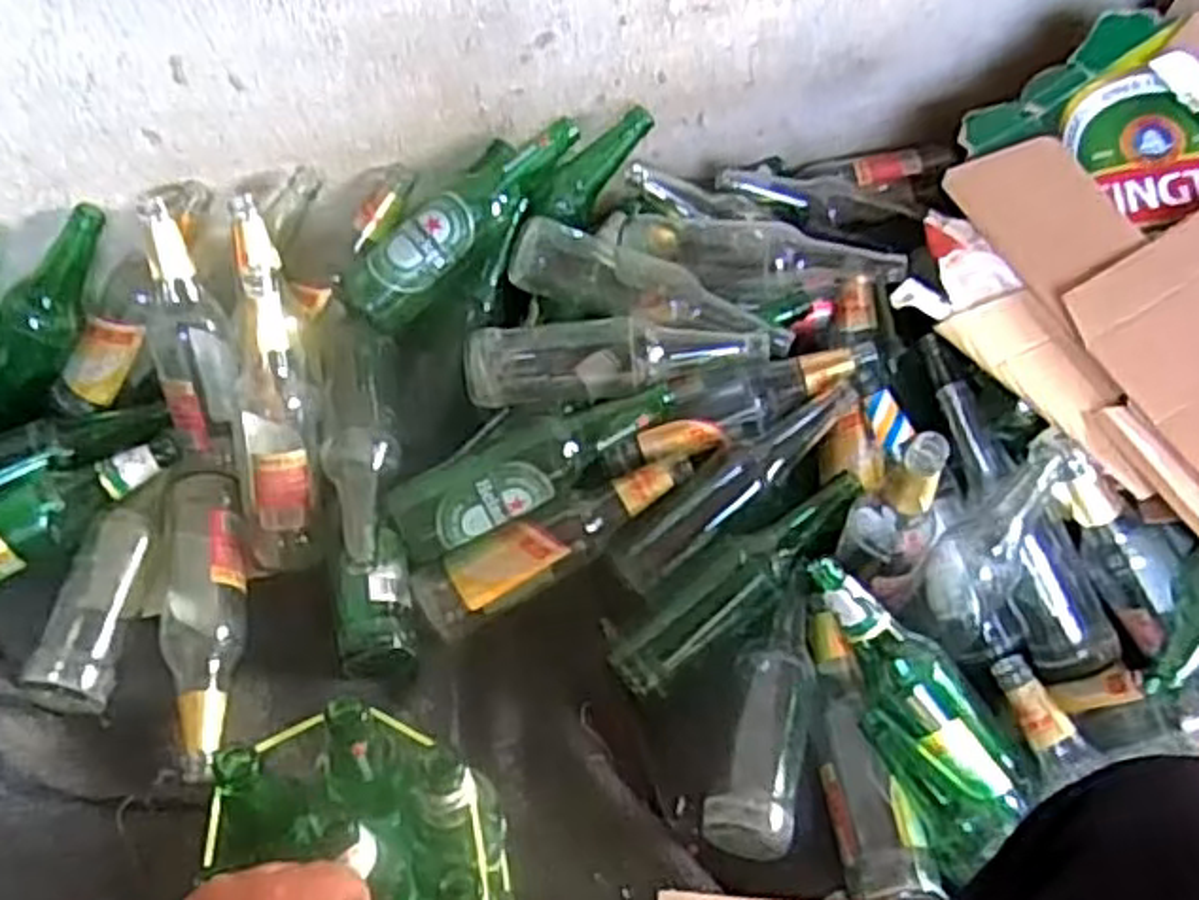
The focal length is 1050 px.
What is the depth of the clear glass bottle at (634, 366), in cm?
94.2
